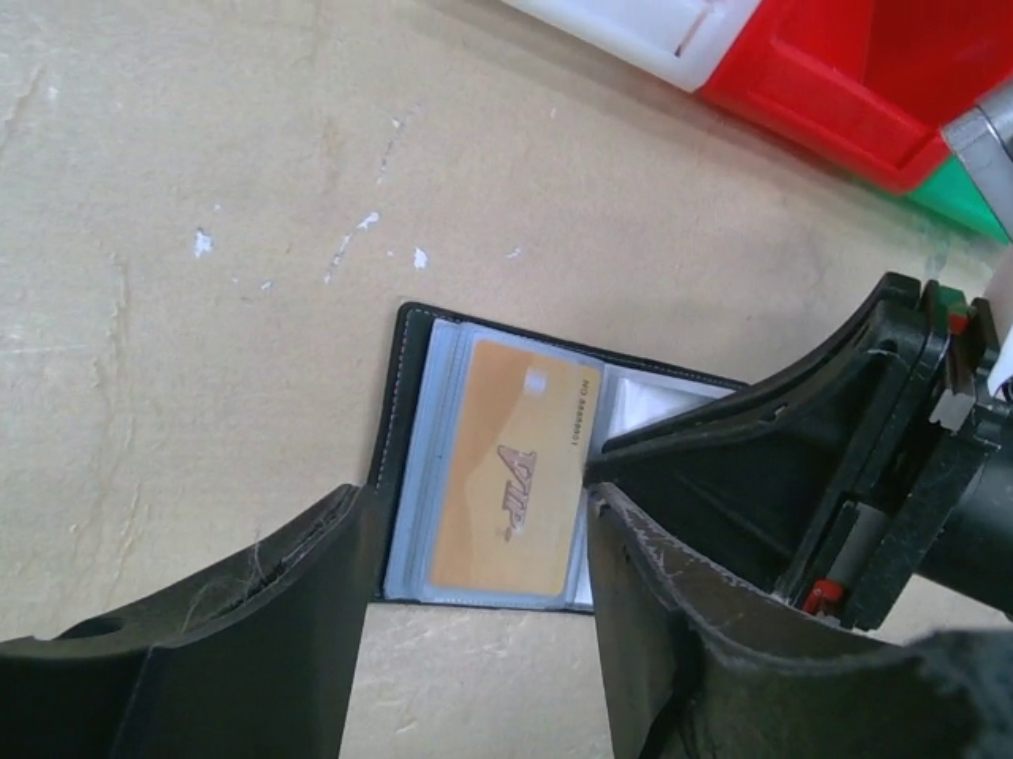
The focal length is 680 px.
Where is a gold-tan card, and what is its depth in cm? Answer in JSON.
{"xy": [531, 391], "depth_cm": 24.6}
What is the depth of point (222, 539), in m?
0.21
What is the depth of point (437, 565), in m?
0.23
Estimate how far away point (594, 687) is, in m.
0.27
